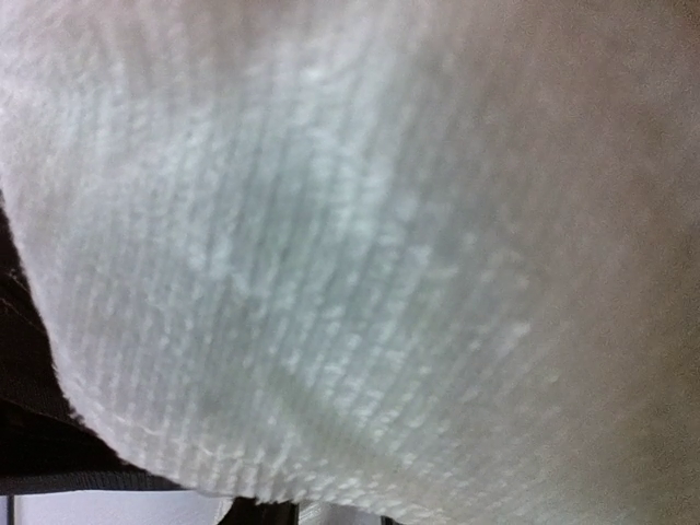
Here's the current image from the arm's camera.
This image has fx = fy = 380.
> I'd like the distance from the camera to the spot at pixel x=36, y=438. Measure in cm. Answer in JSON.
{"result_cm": 6.0}
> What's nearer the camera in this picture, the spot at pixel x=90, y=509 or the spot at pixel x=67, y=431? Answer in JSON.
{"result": "spot at pixel x=67, y=431"}
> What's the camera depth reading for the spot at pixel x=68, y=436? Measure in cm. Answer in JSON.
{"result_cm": 6.3}
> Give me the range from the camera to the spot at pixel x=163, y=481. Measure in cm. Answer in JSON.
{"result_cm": 6.6}
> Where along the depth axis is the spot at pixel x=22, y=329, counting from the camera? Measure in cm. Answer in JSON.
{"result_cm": 5.2}
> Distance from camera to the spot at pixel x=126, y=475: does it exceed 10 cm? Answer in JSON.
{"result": false}
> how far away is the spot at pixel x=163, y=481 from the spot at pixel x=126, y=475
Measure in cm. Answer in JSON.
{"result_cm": 0.9}
